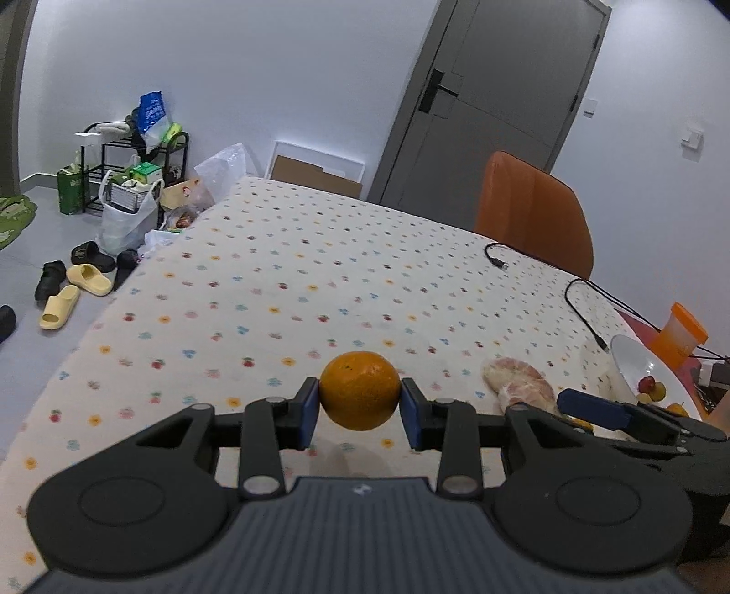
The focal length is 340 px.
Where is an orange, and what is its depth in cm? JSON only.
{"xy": [358, 384], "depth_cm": 13.6}
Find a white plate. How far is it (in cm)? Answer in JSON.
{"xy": [634, 362], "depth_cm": 33.9}
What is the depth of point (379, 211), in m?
0.487
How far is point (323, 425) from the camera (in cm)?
18.3
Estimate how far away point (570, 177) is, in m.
1.376
